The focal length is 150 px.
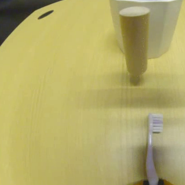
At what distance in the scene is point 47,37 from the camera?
0.30 m

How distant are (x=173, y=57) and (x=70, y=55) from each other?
6.20 inches

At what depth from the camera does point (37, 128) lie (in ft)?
0.61

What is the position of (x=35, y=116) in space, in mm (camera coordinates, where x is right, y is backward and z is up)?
(-83, -196, -32)

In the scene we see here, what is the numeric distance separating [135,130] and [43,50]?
0.785 ft

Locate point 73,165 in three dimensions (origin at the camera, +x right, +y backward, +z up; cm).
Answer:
(-2.9, -14.7, -8.9)

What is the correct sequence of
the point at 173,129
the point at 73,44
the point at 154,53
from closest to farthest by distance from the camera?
the point at 173,129 < the point at 154,53 < the point at 73,44

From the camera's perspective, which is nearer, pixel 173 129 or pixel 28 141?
pixel 173 129

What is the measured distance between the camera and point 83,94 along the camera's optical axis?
0.610ft

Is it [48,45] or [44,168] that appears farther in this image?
[48,45]

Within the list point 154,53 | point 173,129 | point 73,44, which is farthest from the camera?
point 73,44

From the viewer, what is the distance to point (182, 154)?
0.12 meters

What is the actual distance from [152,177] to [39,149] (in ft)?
0.47

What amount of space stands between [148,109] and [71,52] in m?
0.16

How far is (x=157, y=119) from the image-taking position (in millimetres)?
140

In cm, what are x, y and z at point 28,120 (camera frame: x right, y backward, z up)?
(-9.8, -19.7, -3.9)

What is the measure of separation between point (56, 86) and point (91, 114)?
75mm

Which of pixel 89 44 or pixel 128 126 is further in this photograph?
pixel 89 44

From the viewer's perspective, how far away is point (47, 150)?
0.17 metres

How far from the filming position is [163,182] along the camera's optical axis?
0.10m

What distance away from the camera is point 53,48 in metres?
0.26

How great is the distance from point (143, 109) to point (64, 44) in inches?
7.68

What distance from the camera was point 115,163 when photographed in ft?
0.44
